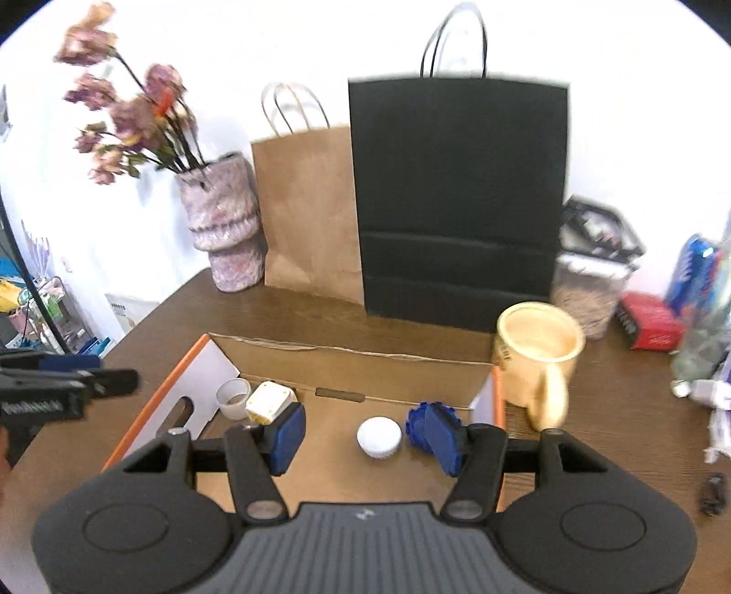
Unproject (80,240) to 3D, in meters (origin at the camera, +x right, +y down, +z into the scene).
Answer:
(-1.122, -0.351, 0.942)

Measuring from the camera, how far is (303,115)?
45.6 cm

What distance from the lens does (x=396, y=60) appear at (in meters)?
0.361

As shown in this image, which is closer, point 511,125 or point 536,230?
point 511,125

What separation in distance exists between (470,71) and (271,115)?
32.5 cm

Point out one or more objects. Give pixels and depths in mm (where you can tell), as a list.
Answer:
- adapter [270, 401]: 343 mm
- yellow mug [539, 354]
- white cap [379, 437]: 314 mm
- red box [651, 326]: 354 mm
- black bag [459, 201]: 363 mm
- brown bag [309, 210]: 491 mm

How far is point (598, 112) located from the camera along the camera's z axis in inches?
11.98

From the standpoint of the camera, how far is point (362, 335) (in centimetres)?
47.4

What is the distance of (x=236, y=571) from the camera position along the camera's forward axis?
0.039 m

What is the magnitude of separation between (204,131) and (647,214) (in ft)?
2.553

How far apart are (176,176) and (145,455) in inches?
21.83

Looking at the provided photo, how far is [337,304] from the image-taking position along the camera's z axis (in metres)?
0.537

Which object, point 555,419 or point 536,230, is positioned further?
point 536,230

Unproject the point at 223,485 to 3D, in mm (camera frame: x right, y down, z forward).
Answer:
(-147, 159, 300)

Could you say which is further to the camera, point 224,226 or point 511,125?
point 224,226

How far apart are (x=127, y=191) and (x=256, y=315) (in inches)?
24.26

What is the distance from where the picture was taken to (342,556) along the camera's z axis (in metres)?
0.045

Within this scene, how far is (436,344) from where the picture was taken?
443 mm
